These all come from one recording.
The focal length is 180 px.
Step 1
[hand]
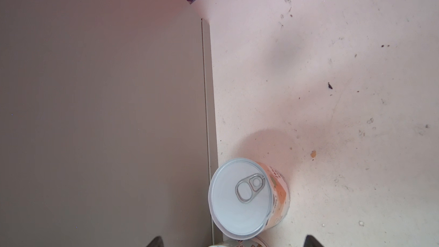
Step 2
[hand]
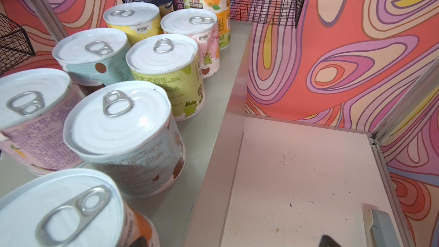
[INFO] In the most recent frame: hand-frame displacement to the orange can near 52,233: left: 9 cm / up: 1 cm / back: 0 cm
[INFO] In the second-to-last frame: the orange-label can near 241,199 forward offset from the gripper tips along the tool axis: 8 cm
